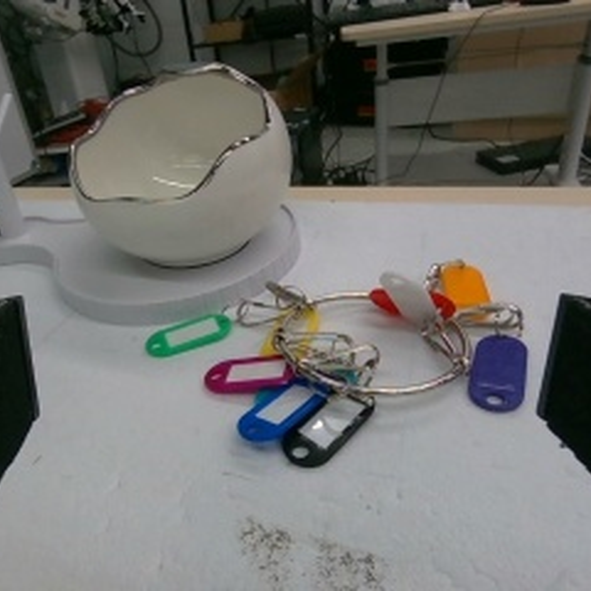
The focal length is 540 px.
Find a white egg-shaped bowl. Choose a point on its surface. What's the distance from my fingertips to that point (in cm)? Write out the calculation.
Where the fingertips would meet: pixel (270, 326), depth ≈ 11.2 cm
White egg-shaped bowl: pixel (180, 158), depth ≈ 37.3 cm
Forward = object depth - fingertip depth = 37.3 - 11.2 = 26.1 cm
Right of the fingertips ≈ -4.2 cm
Down from the fingertips ≈ -10.1 cm
Total distance = √(forward² + right² + down²) = √(26.1² + (-4.2)² + (-10.1)²) = 28.3 cm
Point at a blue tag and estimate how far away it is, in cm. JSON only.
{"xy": [496, 375], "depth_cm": 22.7}
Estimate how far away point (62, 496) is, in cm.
21.3
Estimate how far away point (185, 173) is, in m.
0.374
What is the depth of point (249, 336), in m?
0.285
